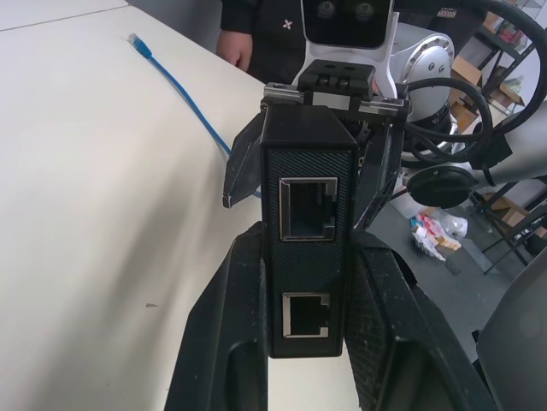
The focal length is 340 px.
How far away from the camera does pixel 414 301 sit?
0.06 metres

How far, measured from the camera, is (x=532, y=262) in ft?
0.90

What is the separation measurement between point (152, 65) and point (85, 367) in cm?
38.8

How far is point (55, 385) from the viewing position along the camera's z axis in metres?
0.14

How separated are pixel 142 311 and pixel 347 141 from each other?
0.16 meters

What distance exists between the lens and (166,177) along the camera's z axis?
28.4cm

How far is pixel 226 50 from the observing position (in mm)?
803

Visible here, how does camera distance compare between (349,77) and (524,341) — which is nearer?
(349,77)

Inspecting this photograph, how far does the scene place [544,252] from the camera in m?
0.27

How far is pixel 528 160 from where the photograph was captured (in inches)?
11.48

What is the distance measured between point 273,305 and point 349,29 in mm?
131

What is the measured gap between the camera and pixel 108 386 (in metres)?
0.15

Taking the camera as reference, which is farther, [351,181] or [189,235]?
[189,235]

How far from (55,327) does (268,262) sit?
0.14 meters

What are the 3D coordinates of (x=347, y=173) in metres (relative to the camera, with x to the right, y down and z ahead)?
(0.017, -0.008, 0.076)

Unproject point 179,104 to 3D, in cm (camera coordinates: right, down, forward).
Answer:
(-11.0, -12.2, 39.7)

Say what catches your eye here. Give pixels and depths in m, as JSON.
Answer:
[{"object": "small black box", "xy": [306, 231], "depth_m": 0.078}]

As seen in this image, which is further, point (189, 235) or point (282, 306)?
point (189, 235)
